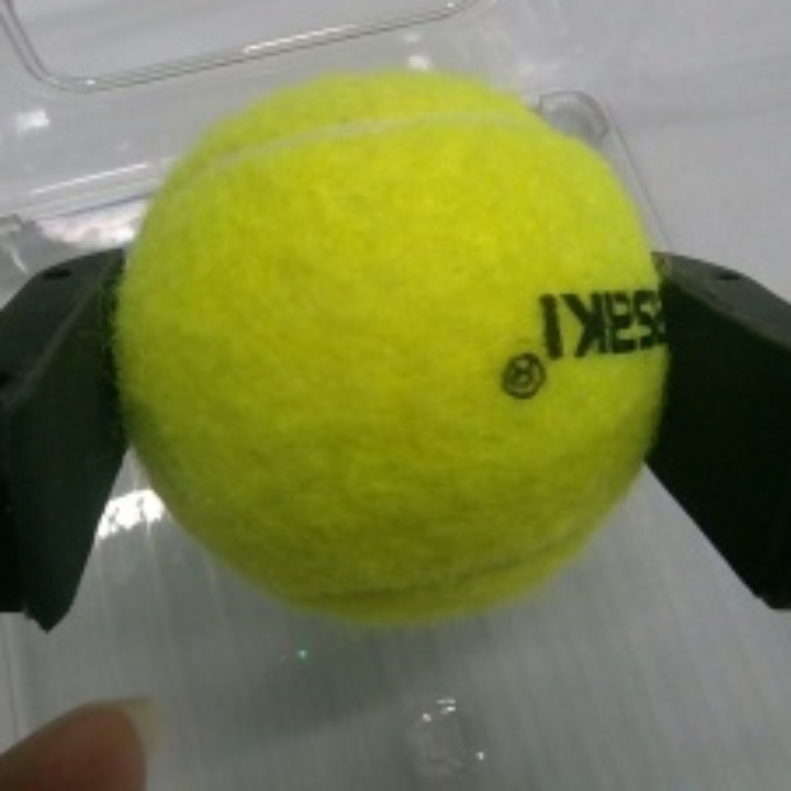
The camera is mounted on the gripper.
What's the actual width across the yellow tennis ball at [386, 348]? Answer: Approximately 67 millimeters
Work out how far the yellow tennis ball at [386, 348] is from the camera's viewpoint. Answer: Approximately 77 millimeters
